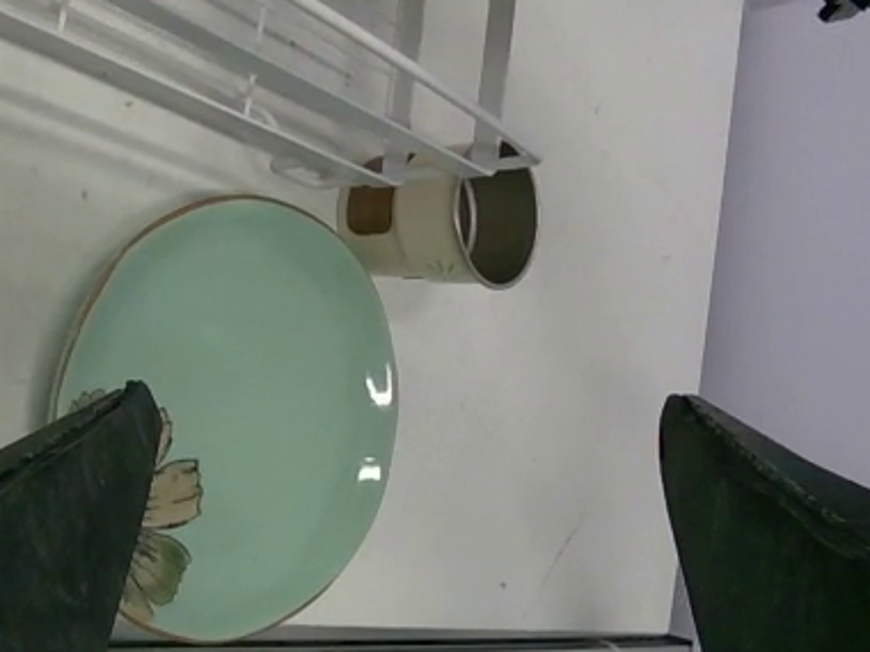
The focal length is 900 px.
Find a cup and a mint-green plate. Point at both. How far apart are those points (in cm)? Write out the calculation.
Cup: pixel (436, 229), depth ≈ 43.9 cm
Mint-green plate: pixel (239, 307), depth ≈ 41.4 cm
Offset in the image plane ≈ 9.8 cm
Depth offset = 43.9 - 41.4 = 2.5 cm
Distance = sqrt(offset in the image plane^2 + depth offset^2) = sqrt(9.8^2 + 2.5^2) = 10.1 cm
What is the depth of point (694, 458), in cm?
13.1
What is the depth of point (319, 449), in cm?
45.5
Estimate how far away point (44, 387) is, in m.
0.35
